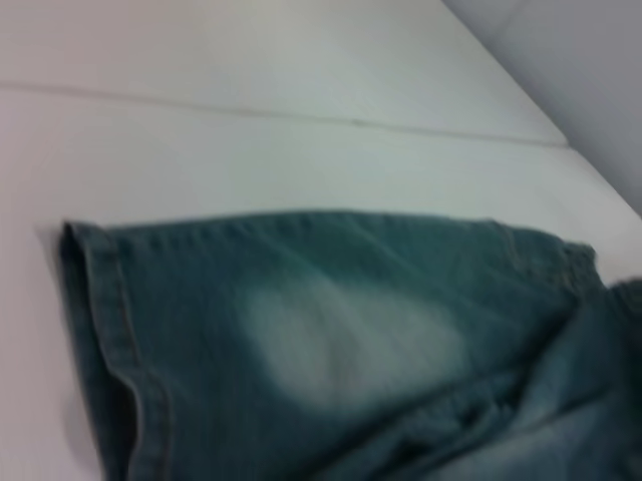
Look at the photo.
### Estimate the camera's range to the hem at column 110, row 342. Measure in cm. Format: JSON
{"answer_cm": 29.7}

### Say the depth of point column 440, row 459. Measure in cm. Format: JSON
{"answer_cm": 33.2}

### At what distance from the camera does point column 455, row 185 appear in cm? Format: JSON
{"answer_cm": 61.9}

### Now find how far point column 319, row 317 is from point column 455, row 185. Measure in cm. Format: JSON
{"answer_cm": 29.7}

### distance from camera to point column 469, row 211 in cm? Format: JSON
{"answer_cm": 59.6}

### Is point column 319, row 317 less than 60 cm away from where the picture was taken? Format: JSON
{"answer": true}

